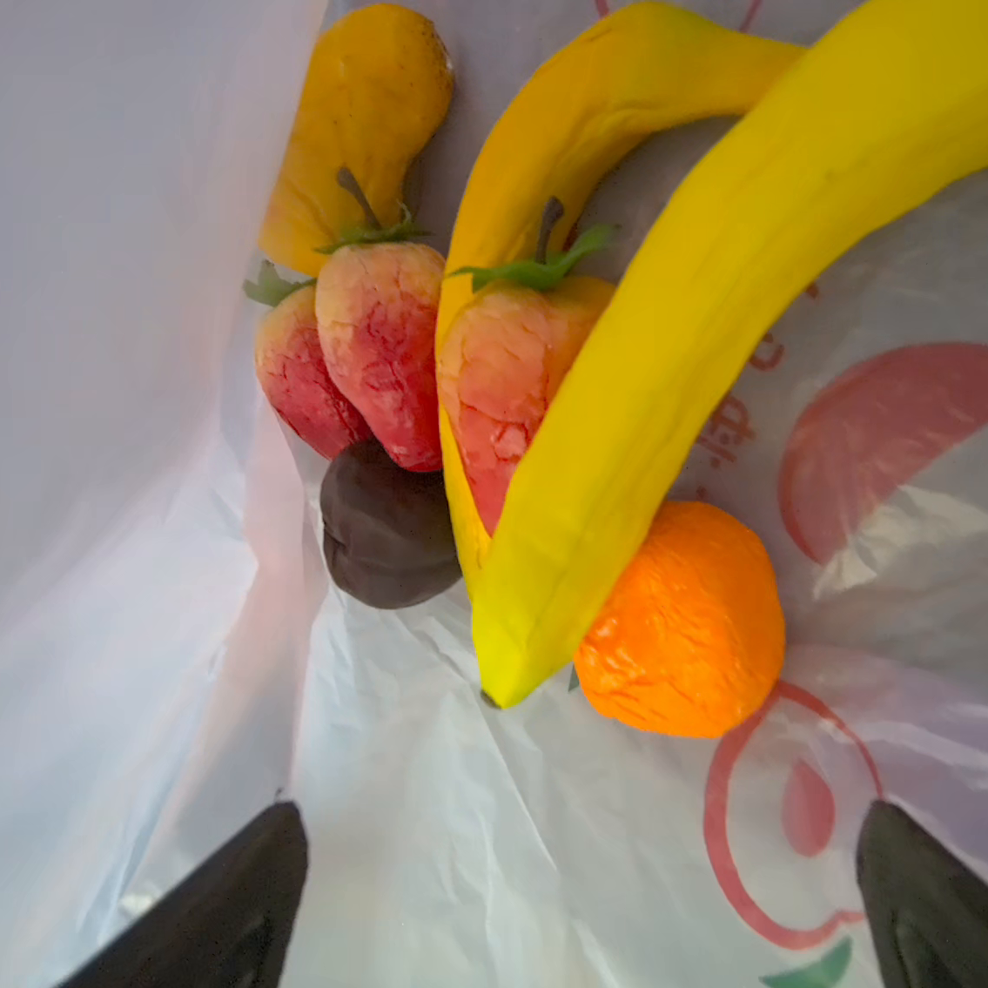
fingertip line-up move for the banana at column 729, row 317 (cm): right 2.8, then up 6.9
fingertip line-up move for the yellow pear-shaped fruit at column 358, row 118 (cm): left 6.7, then up 10.7
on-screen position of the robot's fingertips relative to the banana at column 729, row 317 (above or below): below
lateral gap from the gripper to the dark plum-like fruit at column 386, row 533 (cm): left 6.4
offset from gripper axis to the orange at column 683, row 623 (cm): right 2.4, then up 0.6
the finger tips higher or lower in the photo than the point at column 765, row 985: higher
